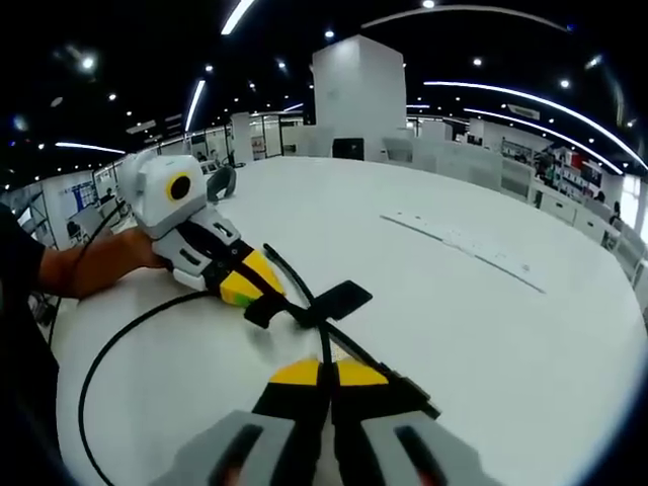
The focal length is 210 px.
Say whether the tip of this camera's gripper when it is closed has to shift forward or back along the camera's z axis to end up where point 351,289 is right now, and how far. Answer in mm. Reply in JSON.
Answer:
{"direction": "forward", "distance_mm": 71}

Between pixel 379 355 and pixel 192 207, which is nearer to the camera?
pixel 379 355

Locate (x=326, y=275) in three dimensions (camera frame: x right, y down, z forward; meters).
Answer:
(0.000, 0.019, 0.219)

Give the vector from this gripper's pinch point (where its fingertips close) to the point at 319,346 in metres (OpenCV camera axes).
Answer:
(-0.016, 0.010, 0.019)

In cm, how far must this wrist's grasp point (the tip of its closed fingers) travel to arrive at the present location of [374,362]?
2.5

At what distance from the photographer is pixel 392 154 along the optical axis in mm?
2313

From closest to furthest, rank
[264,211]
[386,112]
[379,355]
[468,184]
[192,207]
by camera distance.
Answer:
[379,355]
[192,207]
[264,211]
[468,184]
[386,112]

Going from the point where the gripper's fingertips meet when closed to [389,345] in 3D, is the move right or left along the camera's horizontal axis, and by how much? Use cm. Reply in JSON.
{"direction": "right", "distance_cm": 3.5}

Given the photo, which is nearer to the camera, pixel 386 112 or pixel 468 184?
pixel 468 184

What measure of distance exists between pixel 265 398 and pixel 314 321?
0.103m

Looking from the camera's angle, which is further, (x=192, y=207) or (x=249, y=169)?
(x=249, y=169)

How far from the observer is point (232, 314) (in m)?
0.175

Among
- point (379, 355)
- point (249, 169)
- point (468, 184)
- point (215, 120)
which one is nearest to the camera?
point (379, 355)

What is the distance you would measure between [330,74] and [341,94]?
42.1 cm

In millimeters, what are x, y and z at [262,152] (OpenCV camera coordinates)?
(-1957, -3236, 5781)

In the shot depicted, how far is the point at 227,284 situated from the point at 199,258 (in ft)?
0.123

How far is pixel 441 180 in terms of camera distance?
2.192ft

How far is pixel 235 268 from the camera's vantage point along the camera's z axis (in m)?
0.176

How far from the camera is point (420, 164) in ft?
3.002

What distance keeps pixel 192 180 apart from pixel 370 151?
2.845 metres

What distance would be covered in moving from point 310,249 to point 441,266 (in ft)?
0.531

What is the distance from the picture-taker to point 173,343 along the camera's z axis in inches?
5.54

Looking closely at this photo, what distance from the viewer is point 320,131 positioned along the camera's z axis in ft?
4.529

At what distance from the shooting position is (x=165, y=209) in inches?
5.78

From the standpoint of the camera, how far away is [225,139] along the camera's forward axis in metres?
5.115

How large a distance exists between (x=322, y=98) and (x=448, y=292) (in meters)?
3.389

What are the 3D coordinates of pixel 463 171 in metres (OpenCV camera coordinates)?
(0.629, -0.396, 0.777)
